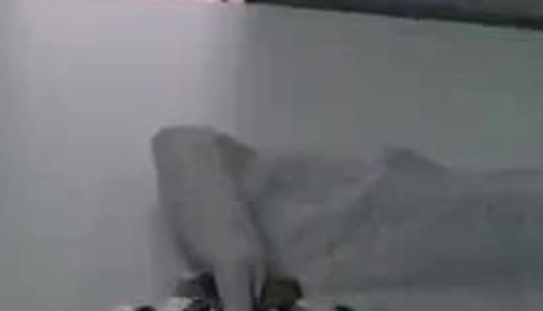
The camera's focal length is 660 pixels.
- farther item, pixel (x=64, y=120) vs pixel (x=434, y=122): pixel (x=434, y=122)
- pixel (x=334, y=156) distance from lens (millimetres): 336
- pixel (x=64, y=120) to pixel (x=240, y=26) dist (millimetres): 240
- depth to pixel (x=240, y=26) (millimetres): 549
